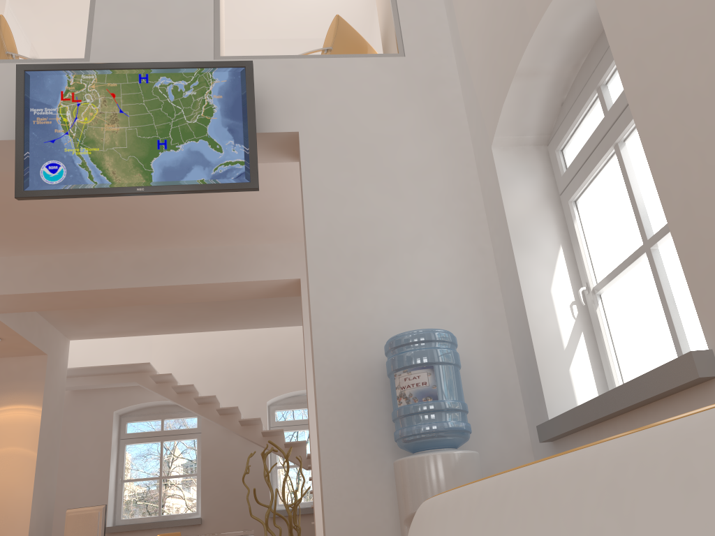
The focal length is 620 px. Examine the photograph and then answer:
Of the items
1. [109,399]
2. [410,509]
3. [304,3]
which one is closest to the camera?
[410,509]

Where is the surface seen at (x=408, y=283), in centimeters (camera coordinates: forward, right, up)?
(361, 30, -9)

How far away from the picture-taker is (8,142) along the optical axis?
3.80m

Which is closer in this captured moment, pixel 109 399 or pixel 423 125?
pixel 423 125

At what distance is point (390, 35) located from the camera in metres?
4.39

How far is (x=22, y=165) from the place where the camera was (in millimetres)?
3584

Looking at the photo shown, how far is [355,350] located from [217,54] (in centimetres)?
225

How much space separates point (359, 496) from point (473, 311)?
120cm

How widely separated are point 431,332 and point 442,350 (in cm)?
10

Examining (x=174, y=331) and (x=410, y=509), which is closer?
(x=410, y=509)

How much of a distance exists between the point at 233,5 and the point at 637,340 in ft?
11.3

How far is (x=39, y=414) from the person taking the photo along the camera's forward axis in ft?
24.4

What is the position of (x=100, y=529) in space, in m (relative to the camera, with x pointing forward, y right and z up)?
(6.99, -2.90, -2.95)

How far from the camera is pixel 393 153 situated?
3.96 m

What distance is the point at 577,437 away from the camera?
9.01ft

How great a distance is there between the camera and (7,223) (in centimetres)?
548

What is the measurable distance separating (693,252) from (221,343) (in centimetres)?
872

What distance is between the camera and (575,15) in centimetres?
288

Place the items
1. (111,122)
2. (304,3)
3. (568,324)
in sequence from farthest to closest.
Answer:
(304,3) > (111,122) > (568,324)

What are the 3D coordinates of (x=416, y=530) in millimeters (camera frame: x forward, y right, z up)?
(1280, 122, -542)

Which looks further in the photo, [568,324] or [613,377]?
[568,324]

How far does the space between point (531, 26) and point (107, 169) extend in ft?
8.11

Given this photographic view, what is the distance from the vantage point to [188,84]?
3.77m
